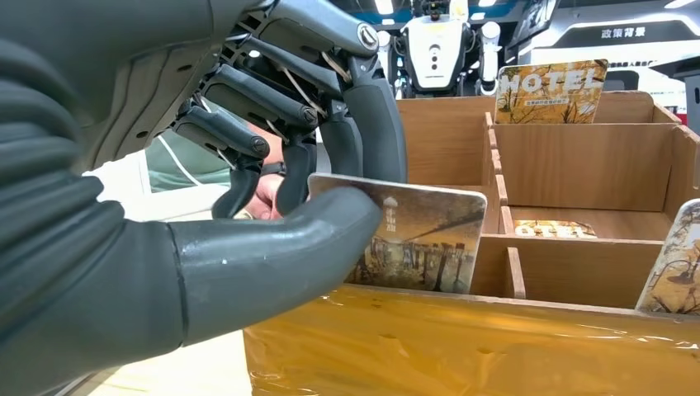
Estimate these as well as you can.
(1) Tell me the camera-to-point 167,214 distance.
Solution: approximately 0.460 m
